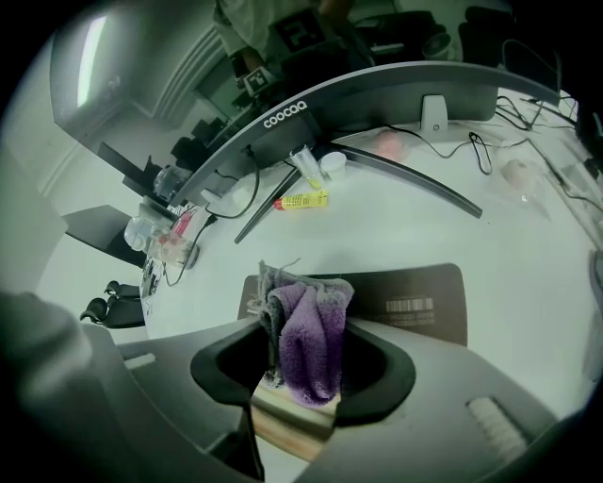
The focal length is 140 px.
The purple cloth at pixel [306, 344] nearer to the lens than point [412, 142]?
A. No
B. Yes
B
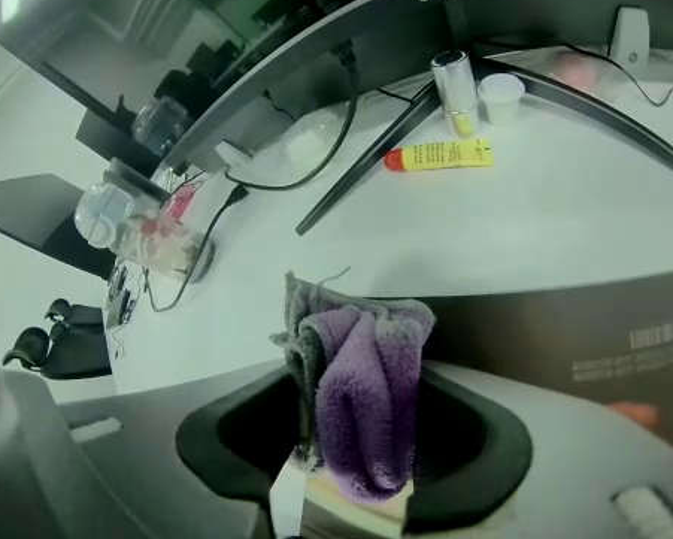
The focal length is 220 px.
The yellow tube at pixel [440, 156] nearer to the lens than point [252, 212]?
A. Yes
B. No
A
